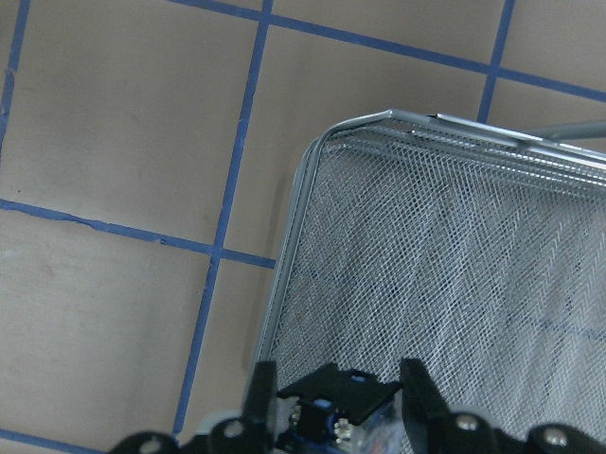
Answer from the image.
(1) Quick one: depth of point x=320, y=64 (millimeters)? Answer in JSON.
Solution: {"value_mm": 438}
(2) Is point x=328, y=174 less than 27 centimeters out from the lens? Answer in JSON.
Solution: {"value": false}
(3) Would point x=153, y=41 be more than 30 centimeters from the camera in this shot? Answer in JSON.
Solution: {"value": true}
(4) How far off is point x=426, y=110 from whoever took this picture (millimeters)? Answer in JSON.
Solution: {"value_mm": 440}
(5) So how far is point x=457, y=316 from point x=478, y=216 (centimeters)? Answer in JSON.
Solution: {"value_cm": 10}
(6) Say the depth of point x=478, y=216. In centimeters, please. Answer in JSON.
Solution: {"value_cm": 44}
